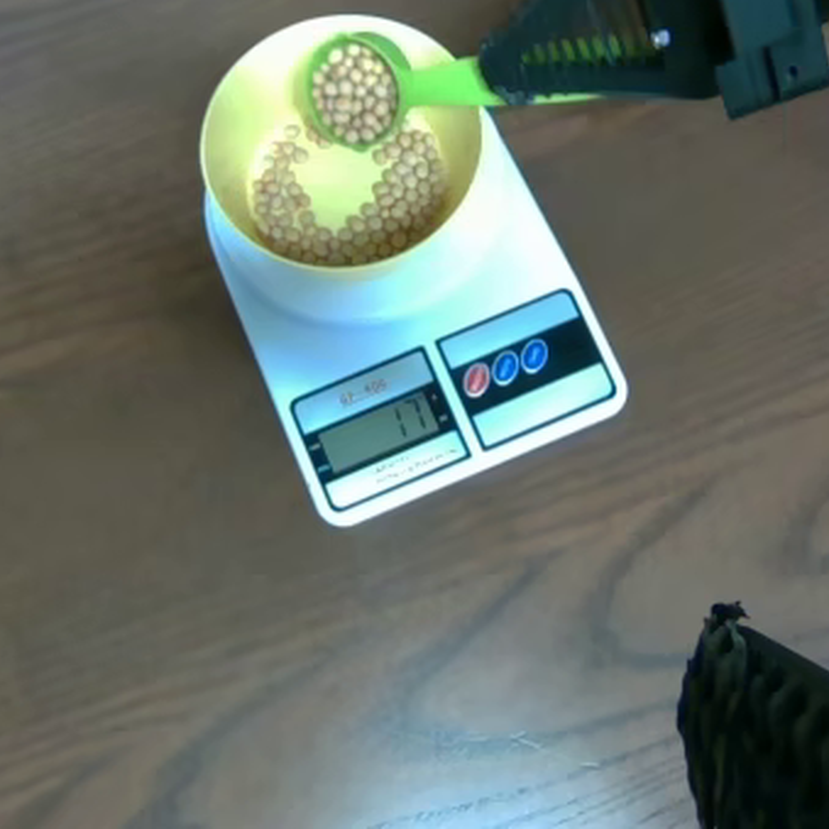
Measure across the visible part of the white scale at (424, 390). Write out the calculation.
True span ~ 15.0 cm
Edge pixels: (261, 370), (558, 248)
Span in pixels = sqrt((558 - 261)**2 + (370 - 248)**2) = 321 px
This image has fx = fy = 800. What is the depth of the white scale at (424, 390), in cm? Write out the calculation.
Distance from the camera = focal length * true span / span in pixels = 800 * 15.0 / 321 = 37.4 cm
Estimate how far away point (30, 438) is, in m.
0.396
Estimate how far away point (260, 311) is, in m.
0.376
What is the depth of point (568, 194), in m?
0.405
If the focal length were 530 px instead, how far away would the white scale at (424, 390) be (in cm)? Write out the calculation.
Distance from the camera = focal length * true span / span in pixels = 530 * 15.0 / 321 = 24.8 cm
